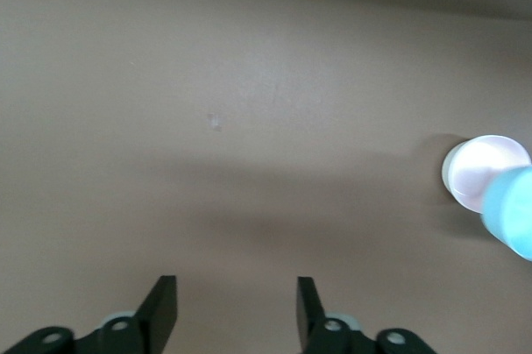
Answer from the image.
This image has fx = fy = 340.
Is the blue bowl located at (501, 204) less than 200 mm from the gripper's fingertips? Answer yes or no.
no
